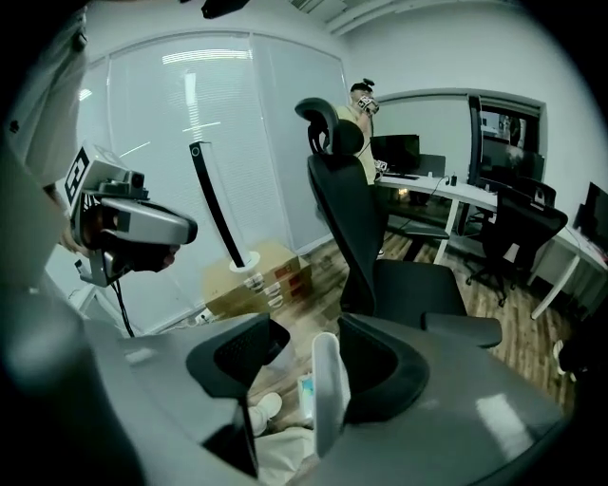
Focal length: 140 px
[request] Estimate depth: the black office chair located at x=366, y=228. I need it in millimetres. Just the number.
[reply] 466
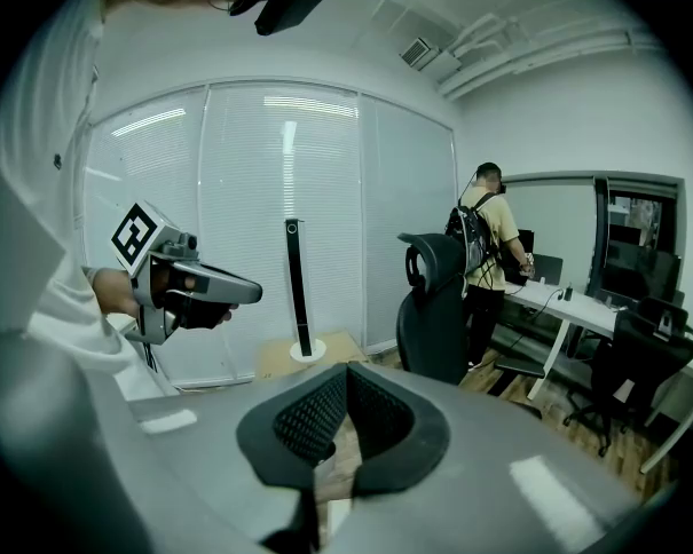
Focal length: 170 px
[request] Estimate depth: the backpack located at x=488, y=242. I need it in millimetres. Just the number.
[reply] 930
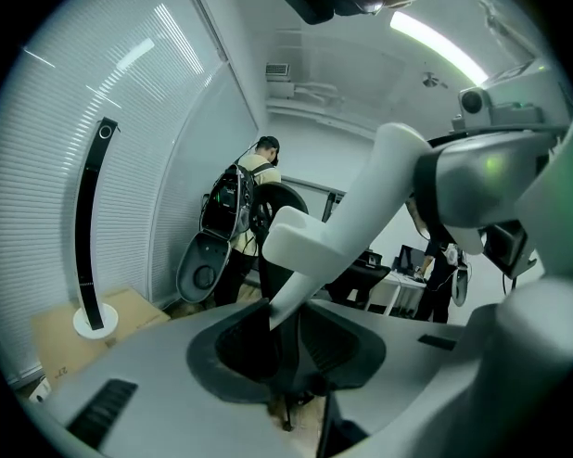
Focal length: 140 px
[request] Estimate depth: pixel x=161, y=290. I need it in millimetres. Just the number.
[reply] 949
